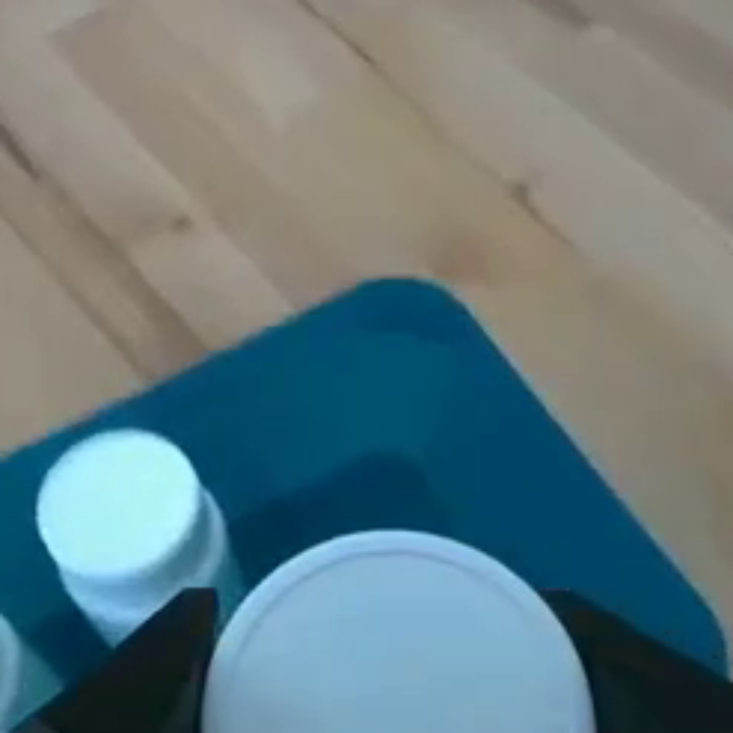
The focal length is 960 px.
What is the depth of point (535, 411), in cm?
22.3
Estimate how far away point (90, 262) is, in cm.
33.5
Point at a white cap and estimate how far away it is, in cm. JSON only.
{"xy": [399, 713], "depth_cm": 8.3}
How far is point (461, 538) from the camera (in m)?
0.274
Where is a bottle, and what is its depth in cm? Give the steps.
Location: (129, 520)
Opposite edges: (60, 572), (213, 500)
Span in the image = sqrt((213 - 60)^2 + (572 - 500)^2) = 169 px
True span: about 3.6 cm
Distance from the camera = focal length * true span / span in the image = 960 * 3.6 / 169 = 20.4 cm
